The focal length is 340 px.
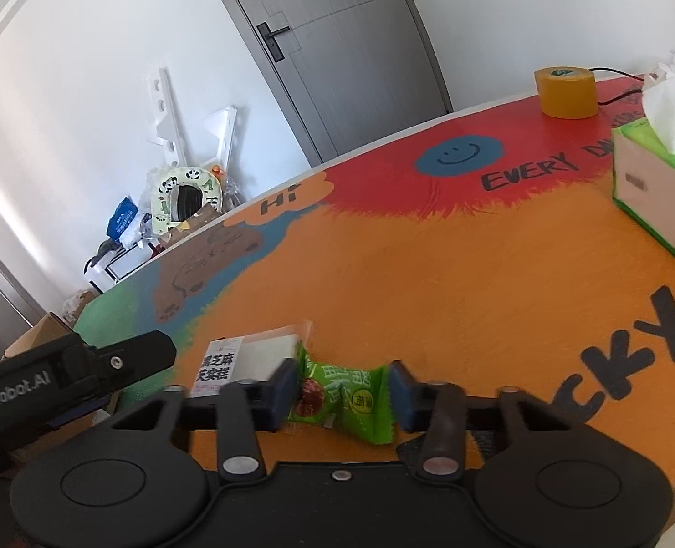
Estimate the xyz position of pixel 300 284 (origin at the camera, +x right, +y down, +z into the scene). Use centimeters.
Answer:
(-2.9, 0.8, 26.3)

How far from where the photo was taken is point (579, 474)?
0.141 feet

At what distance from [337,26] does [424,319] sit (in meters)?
1.735

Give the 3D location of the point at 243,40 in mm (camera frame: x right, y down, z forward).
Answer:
(-468, -1163, 1352)

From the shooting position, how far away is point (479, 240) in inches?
8.52

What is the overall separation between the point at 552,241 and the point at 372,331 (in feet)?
0.428

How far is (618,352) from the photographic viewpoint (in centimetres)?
11.8

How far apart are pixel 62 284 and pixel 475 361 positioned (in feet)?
9.471

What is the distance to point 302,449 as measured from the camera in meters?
0.158

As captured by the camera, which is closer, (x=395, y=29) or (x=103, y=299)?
(x=103, y=299)

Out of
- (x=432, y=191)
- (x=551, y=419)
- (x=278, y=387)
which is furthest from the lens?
(x=432, y=191)

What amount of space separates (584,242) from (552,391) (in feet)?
0.347

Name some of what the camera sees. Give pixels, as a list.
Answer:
- green candy (341, 398)

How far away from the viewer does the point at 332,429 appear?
160 mm

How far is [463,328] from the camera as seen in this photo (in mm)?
173

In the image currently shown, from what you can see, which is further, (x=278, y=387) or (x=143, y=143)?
(x=143, y=143)

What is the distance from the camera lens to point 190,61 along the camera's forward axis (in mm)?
1364

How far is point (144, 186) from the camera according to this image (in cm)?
171.4
